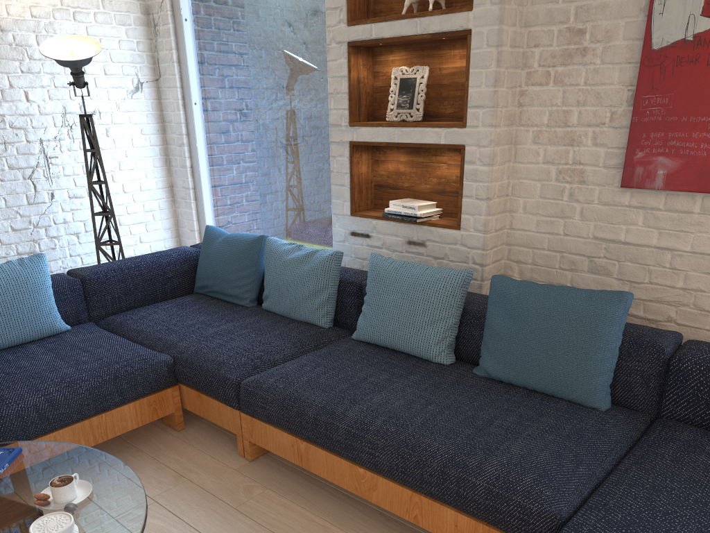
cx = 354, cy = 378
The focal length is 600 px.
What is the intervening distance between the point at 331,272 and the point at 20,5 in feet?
8.24

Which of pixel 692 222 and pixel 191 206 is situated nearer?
pixel 692 222

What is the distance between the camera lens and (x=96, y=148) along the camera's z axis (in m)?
3.66

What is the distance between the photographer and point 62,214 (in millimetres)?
3987

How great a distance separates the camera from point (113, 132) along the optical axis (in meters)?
4.10

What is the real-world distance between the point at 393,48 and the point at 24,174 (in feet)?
7.90

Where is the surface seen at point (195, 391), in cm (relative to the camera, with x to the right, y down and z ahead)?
(-74, 6, 280)

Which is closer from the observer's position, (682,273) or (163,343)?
(682,273)

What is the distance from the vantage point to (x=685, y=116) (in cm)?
220

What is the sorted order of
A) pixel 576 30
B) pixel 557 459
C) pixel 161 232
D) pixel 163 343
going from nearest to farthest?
pixel 557 459
pixel 576 30
pixel 163 343
pixel 161 232

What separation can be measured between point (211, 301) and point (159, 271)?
1.16ft

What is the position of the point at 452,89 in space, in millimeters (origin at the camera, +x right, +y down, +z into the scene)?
(451, -1340, 2796)

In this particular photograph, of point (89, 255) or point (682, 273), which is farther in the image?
point (89, 255)

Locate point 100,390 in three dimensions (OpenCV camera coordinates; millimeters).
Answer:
(-1079, 47, 2560)

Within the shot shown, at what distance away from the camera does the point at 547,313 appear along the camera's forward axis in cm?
221

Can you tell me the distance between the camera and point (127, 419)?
8.86ft

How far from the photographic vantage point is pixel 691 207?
7.58 feet

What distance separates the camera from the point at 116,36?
395 centimetres

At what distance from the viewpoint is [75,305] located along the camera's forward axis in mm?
3170

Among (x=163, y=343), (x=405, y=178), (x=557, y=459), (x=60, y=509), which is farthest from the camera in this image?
(x=405, y=178)

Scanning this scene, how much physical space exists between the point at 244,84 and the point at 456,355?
238cm

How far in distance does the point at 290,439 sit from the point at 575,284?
4.73 ft

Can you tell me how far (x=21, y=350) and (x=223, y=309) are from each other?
39.4 inches
